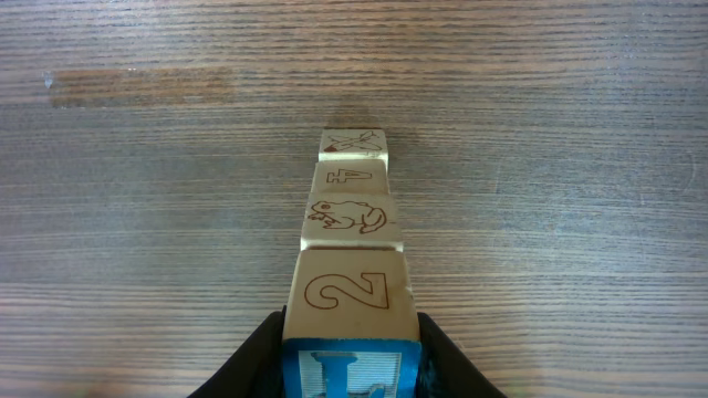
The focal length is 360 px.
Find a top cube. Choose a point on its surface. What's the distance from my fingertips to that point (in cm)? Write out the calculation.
Where the fingertips would meet: at (349, 329), depth ≈ 9.5 cm
Top cube: at (352, 144), depth ≈ 16.1 cm
Forward = object depth - fingertip depth = 16.1 - 9.5 = 6.6 cm
Right of the fingertips ≈ 0.1 cm
Down from the fingertips ≈ -5.9 cm
Distance = sqrt(forward^2 + right^2 + down^2) = sqrt(6.6^2 + 0.1^2 + (-5.9)^2) = 8.9 cm
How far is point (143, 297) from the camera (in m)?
0.244
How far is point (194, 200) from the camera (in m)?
0.203
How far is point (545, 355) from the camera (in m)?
0.272
